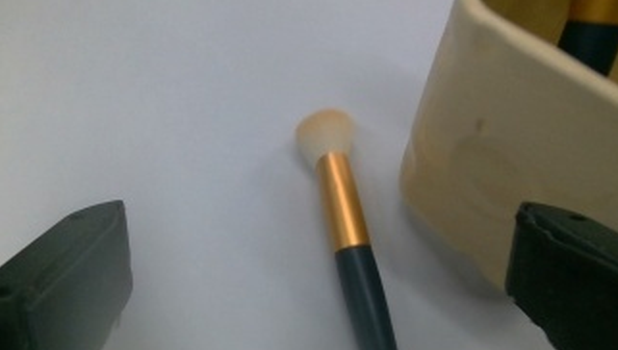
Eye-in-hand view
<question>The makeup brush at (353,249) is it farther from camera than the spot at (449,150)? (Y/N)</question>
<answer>Y</answer>
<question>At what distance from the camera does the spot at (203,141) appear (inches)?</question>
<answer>About 9.0 inches</answer>
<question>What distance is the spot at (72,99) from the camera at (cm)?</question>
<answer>About 24.6 centimetres</answer>
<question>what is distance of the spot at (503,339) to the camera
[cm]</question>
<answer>About 17.3 centimetres</answer>
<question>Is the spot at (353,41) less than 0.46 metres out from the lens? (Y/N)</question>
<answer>Y</answer>
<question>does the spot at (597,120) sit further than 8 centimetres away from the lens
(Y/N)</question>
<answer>Y</answer>
